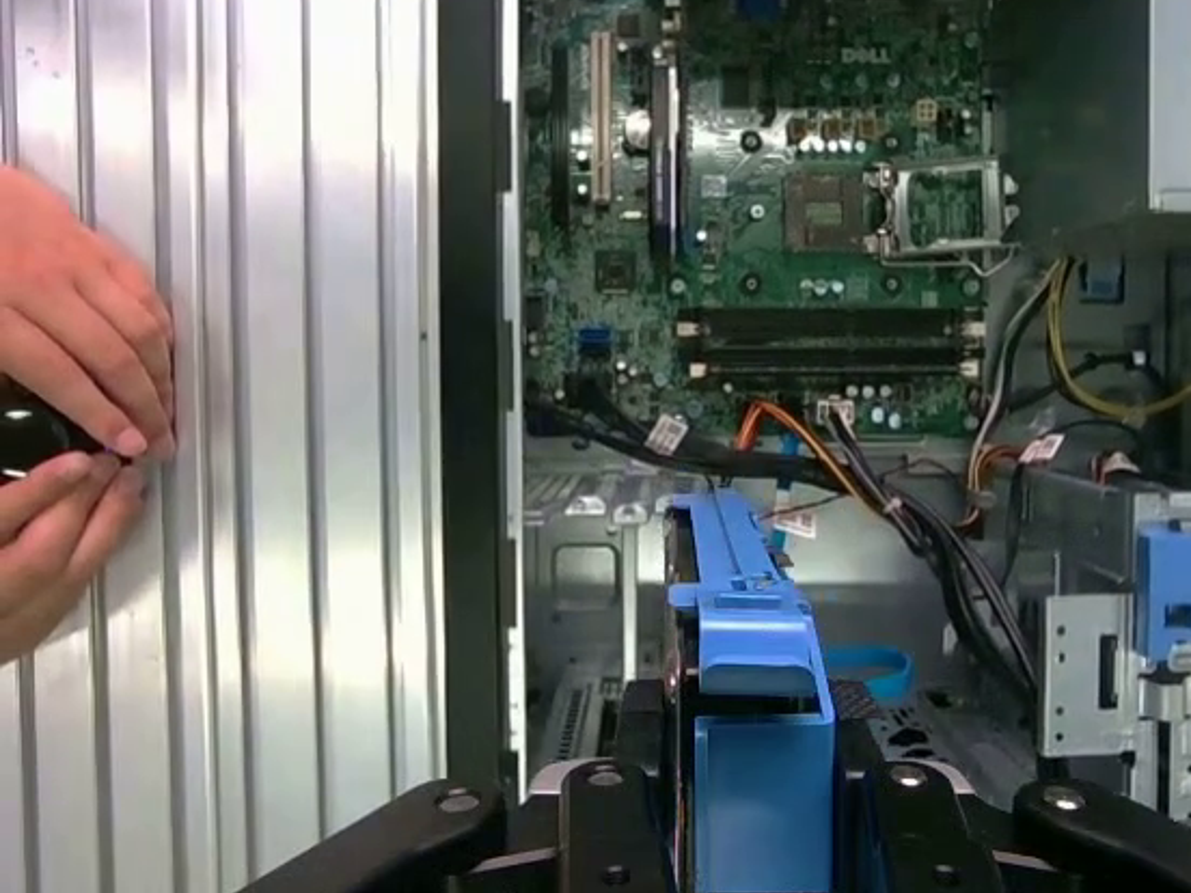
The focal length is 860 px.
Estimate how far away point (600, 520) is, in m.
0.465
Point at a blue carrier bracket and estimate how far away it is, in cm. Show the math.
Location: (764, 760)
Edges: (704, 698), (827, 687)
Apparent span = sqrt((827 - 704)^2 + (698 - 687)^2) = 123 px
Real span: about 1.9 cm
Depth = focal length * real span / apparent span = 860 * 1.9 / 123 = 13.3 cm
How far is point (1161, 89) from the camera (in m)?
0.315
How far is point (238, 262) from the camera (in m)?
0.461
